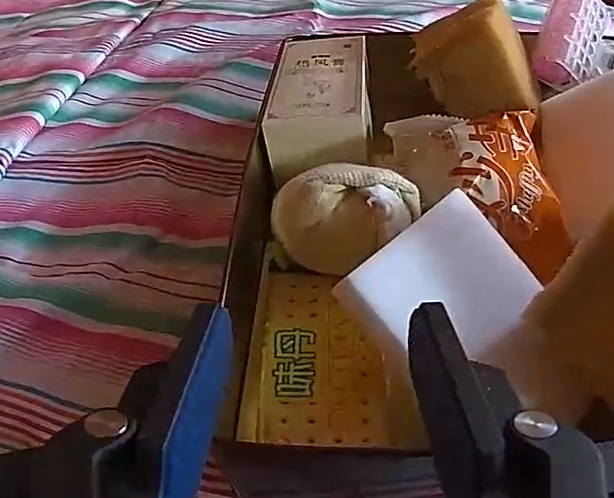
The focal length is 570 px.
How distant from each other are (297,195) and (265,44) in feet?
0.86

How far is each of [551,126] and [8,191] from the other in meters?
0.33

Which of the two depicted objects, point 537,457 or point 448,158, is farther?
point 448,158

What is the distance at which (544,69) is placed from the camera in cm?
30.1

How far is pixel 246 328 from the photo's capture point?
0.720 feet

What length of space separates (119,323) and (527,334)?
175 mm

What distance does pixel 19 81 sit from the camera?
410 millimetres

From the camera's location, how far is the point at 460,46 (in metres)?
0.27

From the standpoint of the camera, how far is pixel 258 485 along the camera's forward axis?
177mm

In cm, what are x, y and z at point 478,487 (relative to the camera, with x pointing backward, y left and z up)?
(-7.3, -2.4, -3.5)

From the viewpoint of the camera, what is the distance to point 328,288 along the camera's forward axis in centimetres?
23.8

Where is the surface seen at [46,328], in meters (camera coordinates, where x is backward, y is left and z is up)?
(-0.249, 0.124, -0.041)

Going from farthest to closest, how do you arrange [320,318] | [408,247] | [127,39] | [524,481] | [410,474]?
[127,39]
[320,318]
[408,247]
[410,474]
[524,481]

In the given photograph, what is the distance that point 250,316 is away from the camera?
226 millimetres

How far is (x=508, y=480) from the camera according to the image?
7.4cm

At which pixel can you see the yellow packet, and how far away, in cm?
(308, 374), 20.9 cm

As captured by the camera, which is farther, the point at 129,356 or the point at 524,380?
the point at 129,356

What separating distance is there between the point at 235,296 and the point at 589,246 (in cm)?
12.5
